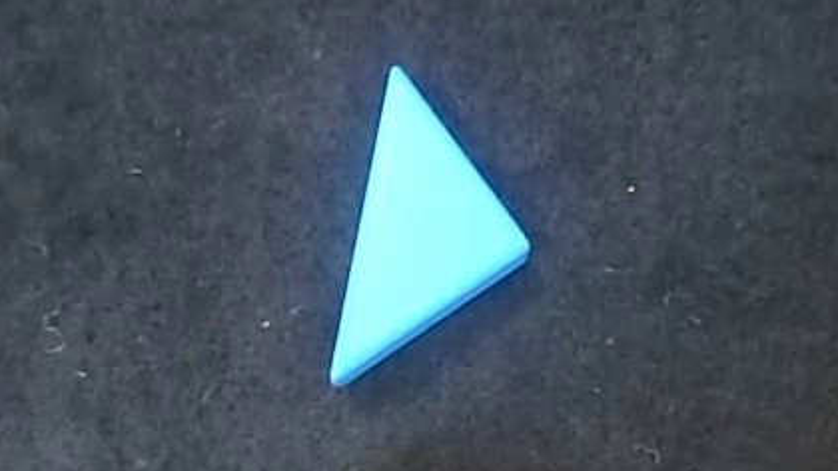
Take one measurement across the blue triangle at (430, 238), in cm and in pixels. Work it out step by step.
Actual size ~ 2.4 cm
Edge pixels: (358, 224), (527, 258)
Apparent size = sqrt((527 - 358)**2 + (258 - 224)**2) = 172 px
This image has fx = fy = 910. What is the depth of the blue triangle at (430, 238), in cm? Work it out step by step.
Depth = focal length * actual size / apparent size = 910 * 2.4 / 172 = 12.7 cm
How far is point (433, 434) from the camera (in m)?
0.13
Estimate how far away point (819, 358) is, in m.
0.13
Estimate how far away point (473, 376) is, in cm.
13.3
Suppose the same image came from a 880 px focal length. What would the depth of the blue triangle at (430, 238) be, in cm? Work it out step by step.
Depth = focal length * actual size / apparent size = 880 * 2.4 / 172 = 12.3 cm
